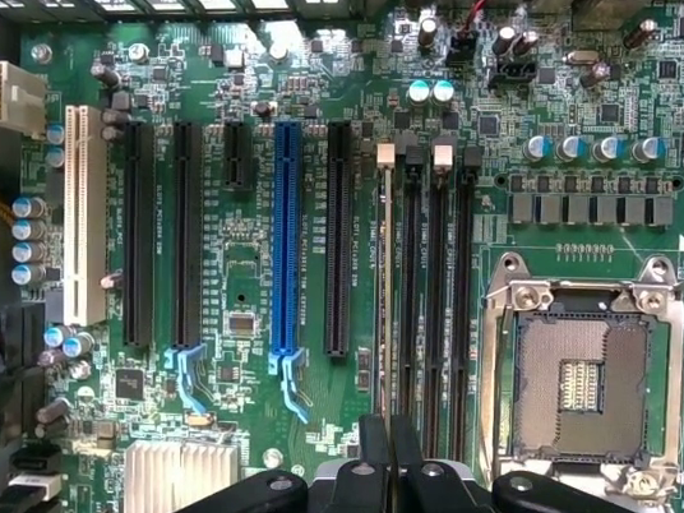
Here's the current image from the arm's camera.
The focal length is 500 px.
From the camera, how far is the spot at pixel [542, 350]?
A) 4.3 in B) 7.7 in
B
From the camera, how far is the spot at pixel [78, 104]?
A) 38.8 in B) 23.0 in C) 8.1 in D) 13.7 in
C
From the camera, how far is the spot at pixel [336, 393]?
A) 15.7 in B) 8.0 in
B
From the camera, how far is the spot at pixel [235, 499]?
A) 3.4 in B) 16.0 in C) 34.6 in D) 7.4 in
A
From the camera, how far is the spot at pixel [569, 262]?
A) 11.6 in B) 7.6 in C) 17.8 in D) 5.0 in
B
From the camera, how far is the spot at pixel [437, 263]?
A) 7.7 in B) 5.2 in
A
